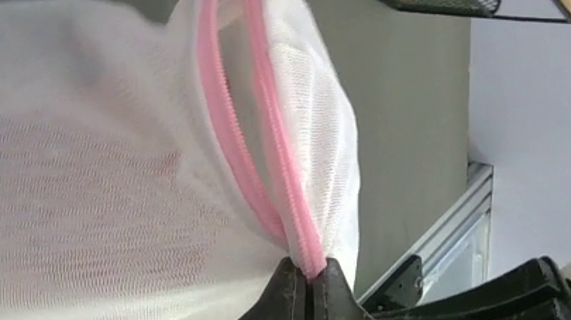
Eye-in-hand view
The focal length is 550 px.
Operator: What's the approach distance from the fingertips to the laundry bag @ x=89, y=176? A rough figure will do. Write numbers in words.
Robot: Four centimetres
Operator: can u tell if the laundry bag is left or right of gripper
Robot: Left
